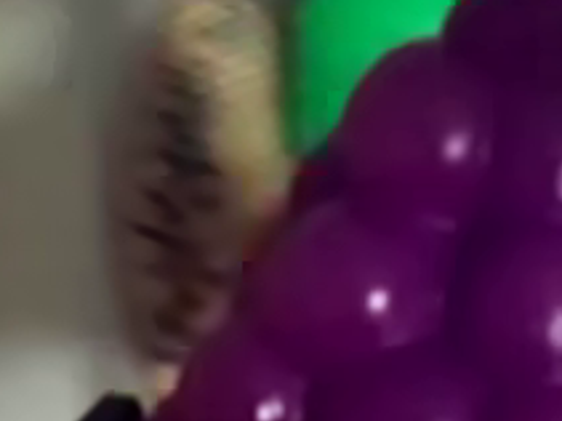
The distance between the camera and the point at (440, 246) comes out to one hundred eight millimetres.
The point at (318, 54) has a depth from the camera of three hundred eighteen millimetres.
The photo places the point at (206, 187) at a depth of three hundred fifty-one millimetres.
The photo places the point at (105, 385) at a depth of three hundred sixty-three millimetres.
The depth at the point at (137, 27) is three hundred fifty-three millimetres.
